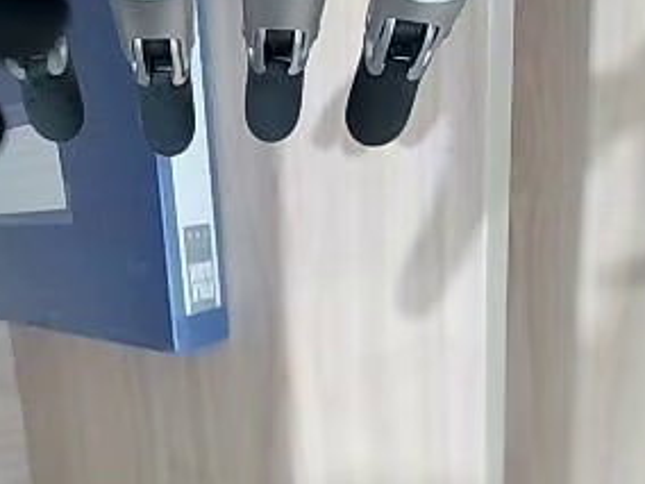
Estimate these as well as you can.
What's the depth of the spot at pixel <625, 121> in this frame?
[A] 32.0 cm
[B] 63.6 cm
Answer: B
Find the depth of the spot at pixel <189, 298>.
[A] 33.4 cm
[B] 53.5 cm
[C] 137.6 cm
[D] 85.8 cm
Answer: A
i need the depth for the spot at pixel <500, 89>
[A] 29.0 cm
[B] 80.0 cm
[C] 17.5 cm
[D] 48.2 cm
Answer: A
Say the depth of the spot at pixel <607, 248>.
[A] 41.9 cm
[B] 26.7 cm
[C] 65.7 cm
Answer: C
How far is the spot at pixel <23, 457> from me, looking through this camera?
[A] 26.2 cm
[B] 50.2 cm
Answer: B
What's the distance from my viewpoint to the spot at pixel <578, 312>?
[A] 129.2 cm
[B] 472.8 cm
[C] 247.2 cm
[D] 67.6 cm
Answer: D
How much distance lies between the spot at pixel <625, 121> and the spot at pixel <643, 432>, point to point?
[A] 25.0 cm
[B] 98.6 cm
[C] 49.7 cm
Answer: A
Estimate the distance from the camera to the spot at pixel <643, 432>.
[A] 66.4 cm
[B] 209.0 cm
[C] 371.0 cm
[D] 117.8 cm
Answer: A
